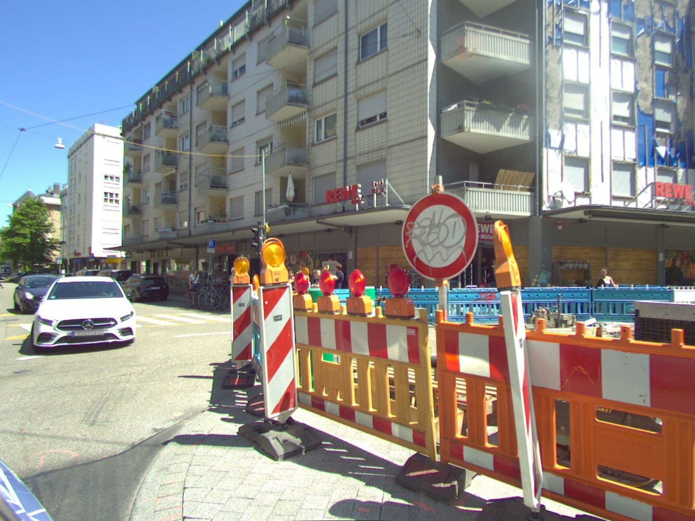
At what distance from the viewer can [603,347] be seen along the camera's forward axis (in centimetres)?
988

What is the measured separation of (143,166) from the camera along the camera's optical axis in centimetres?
3610

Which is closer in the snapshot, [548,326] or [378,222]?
[548,326]

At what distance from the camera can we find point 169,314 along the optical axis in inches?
733

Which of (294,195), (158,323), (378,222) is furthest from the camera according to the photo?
(294,195)

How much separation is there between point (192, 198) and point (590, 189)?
23378mm

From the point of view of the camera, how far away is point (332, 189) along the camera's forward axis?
19.0m

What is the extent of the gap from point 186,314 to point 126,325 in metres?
9.60

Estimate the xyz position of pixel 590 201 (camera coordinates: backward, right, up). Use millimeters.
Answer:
(-16635, 9308, 2197)

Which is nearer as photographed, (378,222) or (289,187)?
(378,222)

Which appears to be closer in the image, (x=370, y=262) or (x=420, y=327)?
(x=420, y=327)

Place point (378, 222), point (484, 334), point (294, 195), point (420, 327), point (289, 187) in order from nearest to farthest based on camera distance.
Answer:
point (484, 334) < point (420, 327) < point (378, 222) < point (289, 187) < point (294, 195)

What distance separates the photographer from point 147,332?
37.9ft

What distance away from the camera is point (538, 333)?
1200 centimetres

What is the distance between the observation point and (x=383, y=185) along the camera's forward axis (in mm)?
14821

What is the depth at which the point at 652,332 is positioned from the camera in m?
11.8

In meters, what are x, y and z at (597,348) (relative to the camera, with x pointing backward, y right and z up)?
(-9.58, 5.51, -1.89)

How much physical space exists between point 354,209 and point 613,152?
34.2 feet

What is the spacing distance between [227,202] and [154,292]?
647cm

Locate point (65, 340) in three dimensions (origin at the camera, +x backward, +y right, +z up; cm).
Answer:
(-836, -545, -151)

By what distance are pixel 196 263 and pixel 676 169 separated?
27.3 m

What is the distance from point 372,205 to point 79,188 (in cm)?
4927

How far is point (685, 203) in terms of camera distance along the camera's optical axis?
15.4m
